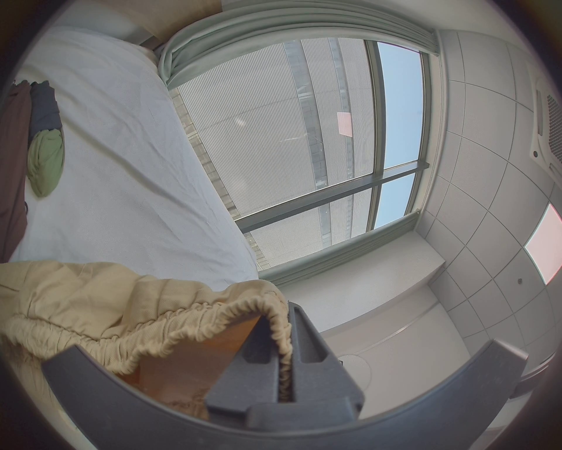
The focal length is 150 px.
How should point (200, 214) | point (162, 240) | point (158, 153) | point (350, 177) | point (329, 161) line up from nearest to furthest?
point (162, 240), point (158, 153), point (200, 214), point (329, 161), point (350, 177)

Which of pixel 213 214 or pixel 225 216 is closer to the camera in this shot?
pixel 213 214

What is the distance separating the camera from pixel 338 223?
5.822 feet

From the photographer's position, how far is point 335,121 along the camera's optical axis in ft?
3.693

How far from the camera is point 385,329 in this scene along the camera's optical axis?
1825mm

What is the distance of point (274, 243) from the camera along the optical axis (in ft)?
5.612

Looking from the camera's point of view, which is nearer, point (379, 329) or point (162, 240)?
point (162, 240)

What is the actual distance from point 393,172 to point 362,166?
1.448 ft

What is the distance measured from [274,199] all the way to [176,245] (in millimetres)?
1112

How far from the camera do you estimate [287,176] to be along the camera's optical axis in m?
1.371

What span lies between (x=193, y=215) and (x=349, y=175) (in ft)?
4.964

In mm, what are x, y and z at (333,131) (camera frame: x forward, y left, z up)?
(1188, -467, 833)

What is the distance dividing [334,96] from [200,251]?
147.6 cm

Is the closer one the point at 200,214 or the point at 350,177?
the point at 200,214

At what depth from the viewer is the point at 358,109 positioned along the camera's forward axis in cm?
107.8

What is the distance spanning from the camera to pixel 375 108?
3.567 ft

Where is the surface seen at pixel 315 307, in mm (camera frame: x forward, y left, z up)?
(1822, -456, -1084)

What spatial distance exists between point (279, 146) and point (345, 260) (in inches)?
68.92

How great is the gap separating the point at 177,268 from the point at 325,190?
1441 mm

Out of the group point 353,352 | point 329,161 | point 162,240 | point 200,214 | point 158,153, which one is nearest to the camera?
point 162,240

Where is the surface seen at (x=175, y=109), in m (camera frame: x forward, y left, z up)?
(0.777, 0.750, 0.827)

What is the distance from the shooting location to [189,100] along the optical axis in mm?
780

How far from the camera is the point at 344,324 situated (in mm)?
1663
